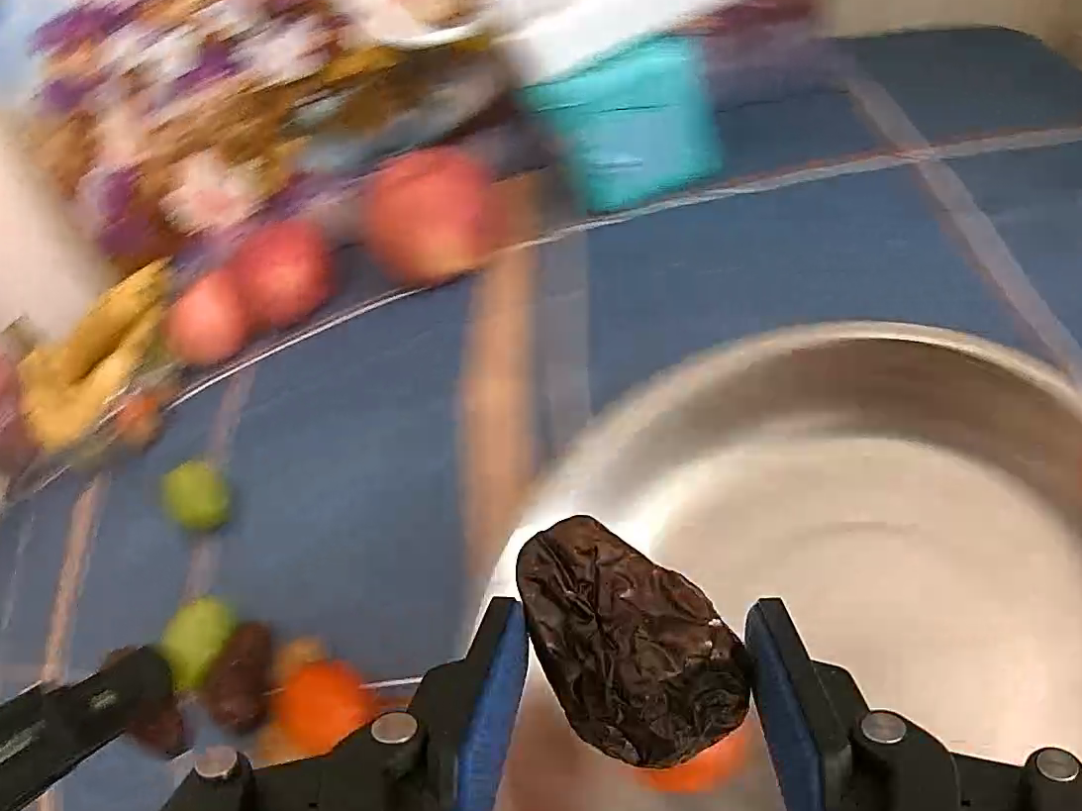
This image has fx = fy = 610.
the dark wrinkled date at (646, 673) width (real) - 3.6 cm
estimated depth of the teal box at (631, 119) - 27.0 cm
